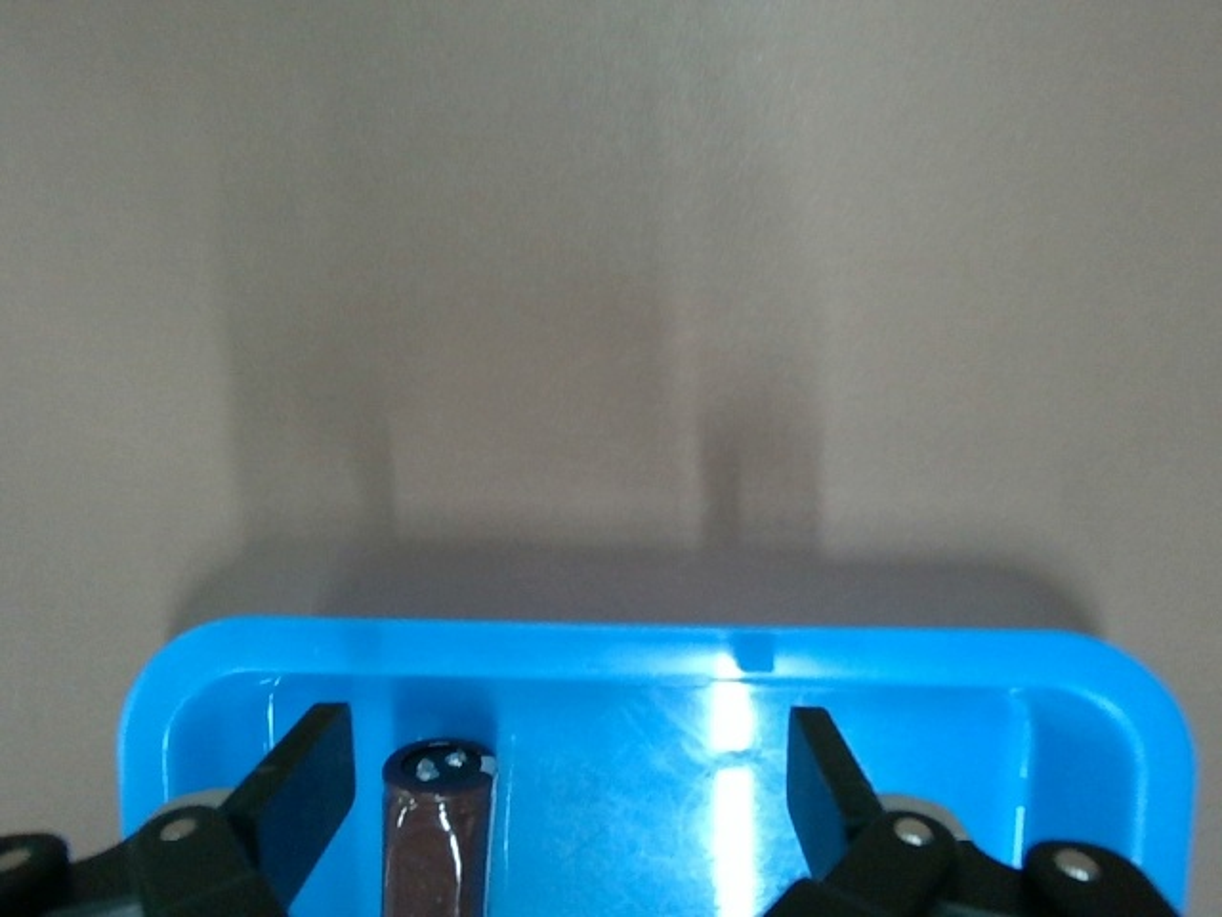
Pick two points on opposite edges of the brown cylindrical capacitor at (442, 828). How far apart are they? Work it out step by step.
Physical span ≈ 2.6 cm
Edges: (383, 827), (487, 829)
Span in the image = √((487 − 383)² + (829 − 827)²) = 104 px
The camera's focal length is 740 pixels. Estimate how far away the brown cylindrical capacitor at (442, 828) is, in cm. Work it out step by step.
Depth = focal length × physical span / span in the image = 740 × 2.6 / 104 = 18.5 cm
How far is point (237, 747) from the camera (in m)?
0.201
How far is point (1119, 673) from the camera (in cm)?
17.2
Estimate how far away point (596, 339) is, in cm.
19.8
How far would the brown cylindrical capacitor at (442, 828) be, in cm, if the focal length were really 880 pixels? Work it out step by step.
Depth = focal length × physical span / span in the image = 880 × 2.6 / 104 = 22.0 cm
